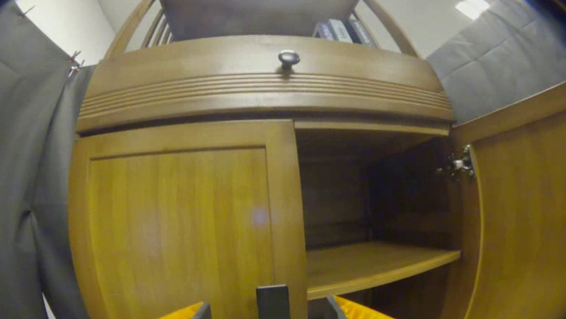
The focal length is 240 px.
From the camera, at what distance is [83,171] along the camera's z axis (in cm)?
11.6

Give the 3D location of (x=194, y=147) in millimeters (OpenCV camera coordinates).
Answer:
(-53, -9, 132)

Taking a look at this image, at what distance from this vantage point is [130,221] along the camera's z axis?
117 mm

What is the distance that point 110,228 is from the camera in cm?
11.3

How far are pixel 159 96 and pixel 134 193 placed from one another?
0.07m

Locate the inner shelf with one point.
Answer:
(374, 263)

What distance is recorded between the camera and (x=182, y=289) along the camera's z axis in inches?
4.38

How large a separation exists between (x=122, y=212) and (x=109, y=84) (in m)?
0.11

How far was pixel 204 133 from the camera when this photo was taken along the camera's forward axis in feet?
0.44

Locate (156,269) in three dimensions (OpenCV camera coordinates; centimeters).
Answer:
(-7.8, 7.5, 11.2)

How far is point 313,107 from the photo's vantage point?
147 mm

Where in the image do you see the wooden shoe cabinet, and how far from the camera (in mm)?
(265, 88), 144 mm

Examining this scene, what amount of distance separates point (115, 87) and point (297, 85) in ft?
0.43

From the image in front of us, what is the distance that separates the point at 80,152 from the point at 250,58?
143 millimetres

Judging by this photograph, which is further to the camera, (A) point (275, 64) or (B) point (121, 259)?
(A) point (275, 64)

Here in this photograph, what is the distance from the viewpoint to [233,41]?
153mm

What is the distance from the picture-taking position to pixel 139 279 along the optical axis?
0.11 metres

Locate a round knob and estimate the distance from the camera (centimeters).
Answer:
[288,57], 14.1 centimeters
